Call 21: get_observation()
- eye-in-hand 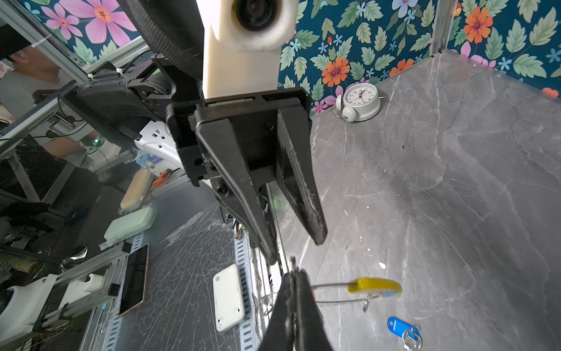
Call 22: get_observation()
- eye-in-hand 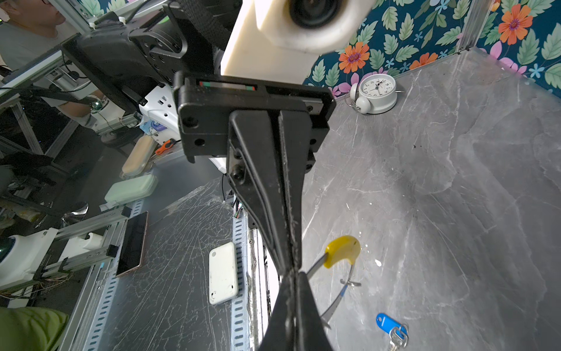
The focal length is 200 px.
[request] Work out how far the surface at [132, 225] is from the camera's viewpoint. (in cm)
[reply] 61.4
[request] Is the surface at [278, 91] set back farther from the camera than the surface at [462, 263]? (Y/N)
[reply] N
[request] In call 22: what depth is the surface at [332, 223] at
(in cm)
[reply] 46.0
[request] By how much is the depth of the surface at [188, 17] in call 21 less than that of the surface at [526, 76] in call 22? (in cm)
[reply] 39.0
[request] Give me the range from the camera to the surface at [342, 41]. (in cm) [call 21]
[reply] 64.0
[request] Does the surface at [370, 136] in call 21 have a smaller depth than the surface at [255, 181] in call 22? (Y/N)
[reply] N
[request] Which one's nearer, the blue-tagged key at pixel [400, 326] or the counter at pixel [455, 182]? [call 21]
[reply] blue-tagged key
